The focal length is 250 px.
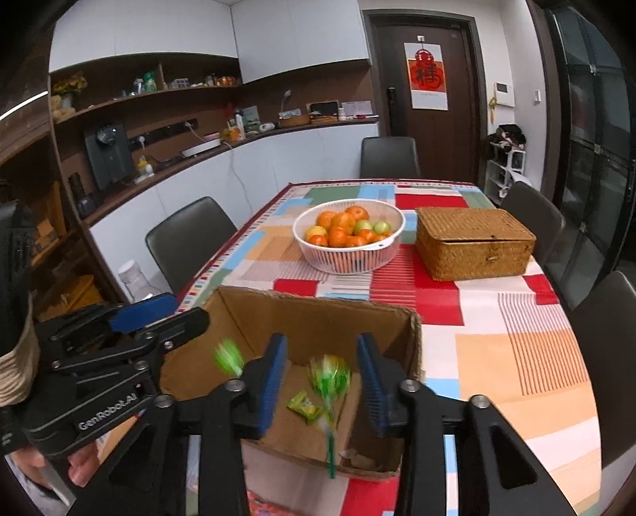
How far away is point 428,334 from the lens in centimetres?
35.7

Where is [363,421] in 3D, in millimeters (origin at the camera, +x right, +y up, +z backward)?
(52, -182, -259)

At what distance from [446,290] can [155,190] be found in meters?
1.171

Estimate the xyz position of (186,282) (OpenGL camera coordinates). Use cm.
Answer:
(-48.2, -3.3, -77.9)

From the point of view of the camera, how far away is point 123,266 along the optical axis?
0.293m

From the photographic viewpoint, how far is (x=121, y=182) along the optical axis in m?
0.967

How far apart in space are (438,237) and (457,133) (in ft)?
6.820

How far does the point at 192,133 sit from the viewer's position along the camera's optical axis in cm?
145.3

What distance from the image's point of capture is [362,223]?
0.552 meters

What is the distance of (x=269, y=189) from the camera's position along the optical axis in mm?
1882

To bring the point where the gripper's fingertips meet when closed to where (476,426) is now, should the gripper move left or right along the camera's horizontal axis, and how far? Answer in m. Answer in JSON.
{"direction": "right", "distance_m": 0.049}

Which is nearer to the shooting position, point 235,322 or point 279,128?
point 235,322

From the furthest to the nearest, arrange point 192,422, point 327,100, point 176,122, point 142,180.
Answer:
point 327,100
point 176,122
point 142,180
point 192,422

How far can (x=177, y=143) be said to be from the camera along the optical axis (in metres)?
1.345

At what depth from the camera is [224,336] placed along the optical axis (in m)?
0.295

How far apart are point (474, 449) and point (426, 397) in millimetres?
27

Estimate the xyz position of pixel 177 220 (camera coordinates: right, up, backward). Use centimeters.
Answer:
(-53.6, 19.8, -78.8)

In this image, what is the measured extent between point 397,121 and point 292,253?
1955mm

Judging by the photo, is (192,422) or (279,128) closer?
(192,422)

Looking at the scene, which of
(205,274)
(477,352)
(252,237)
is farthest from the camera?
(252,237)

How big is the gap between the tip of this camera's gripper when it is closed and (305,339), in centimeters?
16.8

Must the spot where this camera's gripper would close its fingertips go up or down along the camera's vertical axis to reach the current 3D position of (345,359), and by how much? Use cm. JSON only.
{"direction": "down", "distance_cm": 7.0}

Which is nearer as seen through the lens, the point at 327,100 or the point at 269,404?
the point at 269,404

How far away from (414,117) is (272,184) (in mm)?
1418

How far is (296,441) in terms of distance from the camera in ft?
0.818

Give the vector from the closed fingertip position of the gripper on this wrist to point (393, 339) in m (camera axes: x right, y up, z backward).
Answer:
(0.074, -0.032, -0.111)

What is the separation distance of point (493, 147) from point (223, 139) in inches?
86.30
